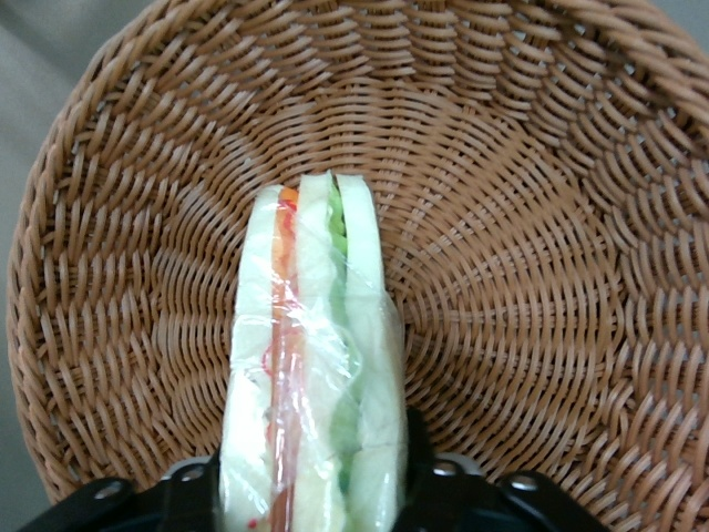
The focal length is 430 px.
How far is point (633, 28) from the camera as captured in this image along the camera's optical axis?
13.2 cm

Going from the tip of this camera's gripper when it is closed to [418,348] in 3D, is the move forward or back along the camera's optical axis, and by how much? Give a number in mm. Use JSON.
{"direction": "forward", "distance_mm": 33}

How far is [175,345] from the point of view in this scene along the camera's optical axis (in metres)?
0.216

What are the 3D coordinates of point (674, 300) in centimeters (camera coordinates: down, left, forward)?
(1.1, -11.8, 16.0)

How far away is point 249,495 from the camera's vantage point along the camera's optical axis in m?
0.108

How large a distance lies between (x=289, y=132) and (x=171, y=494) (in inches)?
6.05

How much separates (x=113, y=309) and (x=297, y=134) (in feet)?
0.399

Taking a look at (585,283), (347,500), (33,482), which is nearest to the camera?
(347,500)

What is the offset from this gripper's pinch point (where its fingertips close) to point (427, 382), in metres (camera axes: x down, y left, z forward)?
(-0.002, -0.044, 0.033)

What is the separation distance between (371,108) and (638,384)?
6.36 inches

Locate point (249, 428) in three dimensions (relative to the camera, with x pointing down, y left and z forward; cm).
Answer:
(4.2, 2.9, 11.5)

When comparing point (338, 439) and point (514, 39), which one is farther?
point (514, 39)

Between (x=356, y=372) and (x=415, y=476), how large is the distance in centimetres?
3.2

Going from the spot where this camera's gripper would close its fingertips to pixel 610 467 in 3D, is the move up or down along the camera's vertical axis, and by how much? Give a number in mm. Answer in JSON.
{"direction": "down", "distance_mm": 27}

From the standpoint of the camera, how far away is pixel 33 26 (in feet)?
0.775

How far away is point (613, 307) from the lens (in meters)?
0.180

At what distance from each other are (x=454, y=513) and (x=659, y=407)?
0.120 m

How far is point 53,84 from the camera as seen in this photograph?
9.28 inches

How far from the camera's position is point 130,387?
0.688 ft

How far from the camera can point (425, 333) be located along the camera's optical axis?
7.69 inches

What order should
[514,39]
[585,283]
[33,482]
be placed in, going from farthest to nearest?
[33,482] > [585,283] > [514,39]

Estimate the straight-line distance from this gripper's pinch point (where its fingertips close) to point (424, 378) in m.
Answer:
0.055

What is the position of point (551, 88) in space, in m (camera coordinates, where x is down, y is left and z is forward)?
(-0.070, -0.073, 0.162)

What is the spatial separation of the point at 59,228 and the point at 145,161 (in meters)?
0.046

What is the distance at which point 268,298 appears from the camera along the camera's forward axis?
13.2 cm

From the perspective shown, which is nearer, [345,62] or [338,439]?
[338,439]
